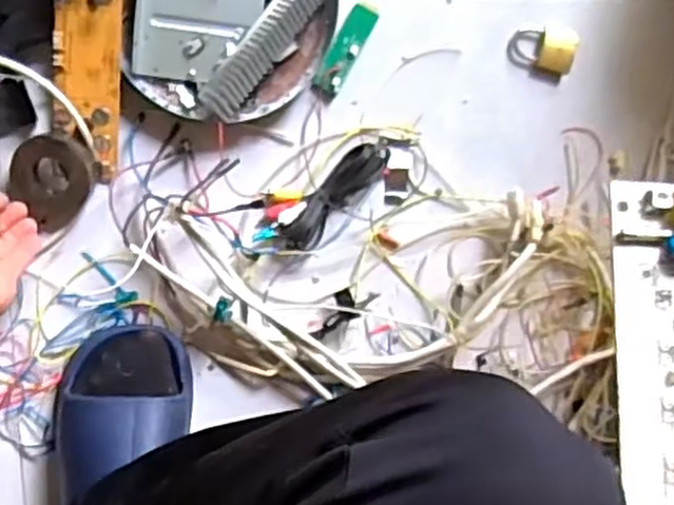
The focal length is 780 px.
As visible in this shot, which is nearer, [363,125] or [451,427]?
[451,427]

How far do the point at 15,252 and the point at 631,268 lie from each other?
1.474ft

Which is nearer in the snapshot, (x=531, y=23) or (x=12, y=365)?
(x=12, y=365)

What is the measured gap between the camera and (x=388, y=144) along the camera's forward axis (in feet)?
2.334

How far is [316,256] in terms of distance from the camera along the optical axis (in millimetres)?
709

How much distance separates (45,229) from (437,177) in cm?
34.9

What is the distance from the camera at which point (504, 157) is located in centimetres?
74.5

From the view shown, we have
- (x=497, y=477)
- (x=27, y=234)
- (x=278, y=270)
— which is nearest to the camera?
(x=497, y=477)

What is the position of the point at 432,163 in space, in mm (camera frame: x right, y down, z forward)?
(85, -80, 729)

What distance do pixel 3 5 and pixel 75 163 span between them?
0.505 ft

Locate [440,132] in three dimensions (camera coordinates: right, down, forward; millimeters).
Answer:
(92, -108, 730)

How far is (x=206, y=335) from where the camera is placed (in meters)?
0.674

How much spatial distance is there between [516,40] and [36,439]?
21.91 inches

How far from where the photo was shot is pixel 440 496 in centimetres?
29.0

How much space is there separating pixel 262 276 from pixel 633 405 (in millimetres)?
406

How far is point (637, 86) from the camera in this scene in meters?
0.776

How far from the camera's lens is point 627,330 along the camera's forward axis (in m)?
0.351

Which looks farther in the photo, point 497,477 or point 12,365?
point 12,365

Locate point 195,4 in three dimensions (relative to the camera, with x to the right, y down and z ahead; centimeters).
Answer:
(-12.0, -20.7, 65.8)

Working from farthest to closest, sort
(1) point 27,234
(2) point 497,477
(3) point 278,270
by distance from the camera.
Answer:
(3) point 278,270
(1) point 27,234
(2) point 497,477

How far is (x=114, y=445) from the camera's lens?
60.5 centimetres

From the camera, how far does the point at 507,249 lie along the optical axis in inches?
28.44

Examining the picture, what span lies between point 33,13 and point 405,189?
1.177 ft
